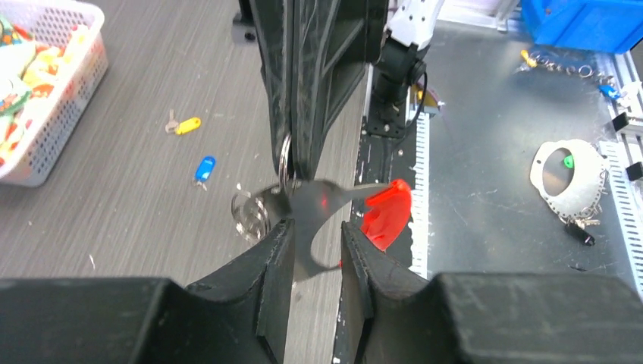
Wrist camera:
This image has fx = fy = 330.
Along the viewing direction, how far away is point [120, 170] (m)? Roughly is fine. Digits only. 0.55
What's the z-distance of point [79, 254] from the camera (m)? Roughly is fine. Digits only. 0.49
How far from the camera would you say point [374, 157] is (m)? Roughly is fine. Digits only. 0.59
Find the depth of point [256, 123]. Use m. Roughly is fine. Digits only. 0.61
